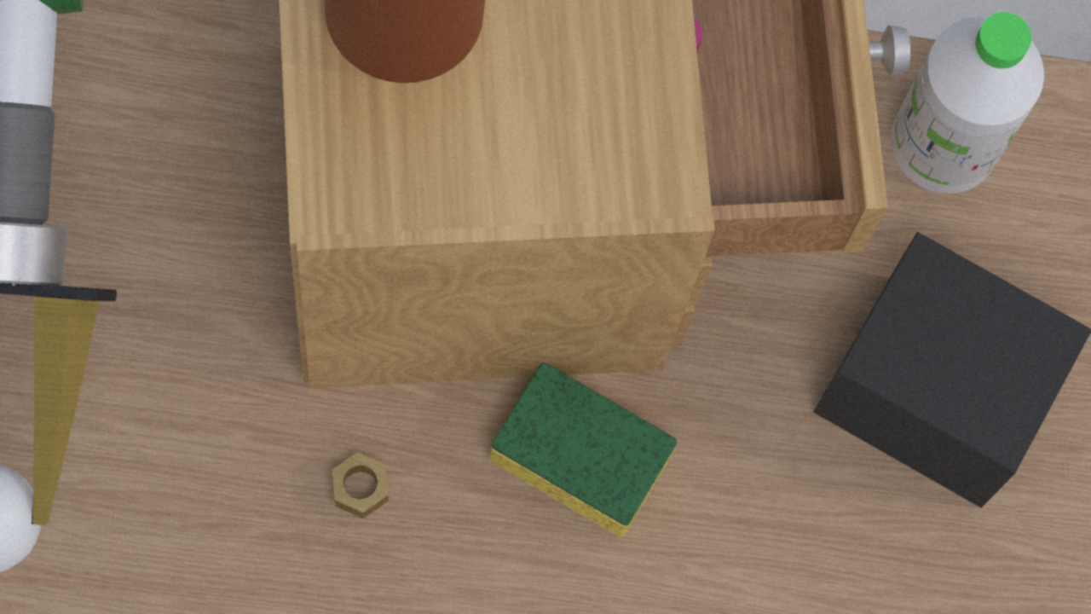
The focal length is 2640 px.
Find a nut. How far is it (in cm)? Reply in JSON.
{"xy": [360, 466], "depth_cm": 157.5}
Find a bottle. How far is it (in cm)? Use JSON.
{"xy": [967, 102], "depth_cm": 154.4}
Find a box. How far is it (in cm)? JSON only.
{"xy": [953, 371], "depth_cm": 153.4}
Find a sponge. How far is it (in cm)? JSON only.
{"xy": [582, 449], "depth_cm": 156.1}
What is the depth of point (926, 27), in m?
2.479
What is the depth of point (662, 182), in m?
1.374
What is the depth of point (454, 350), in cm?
154.6
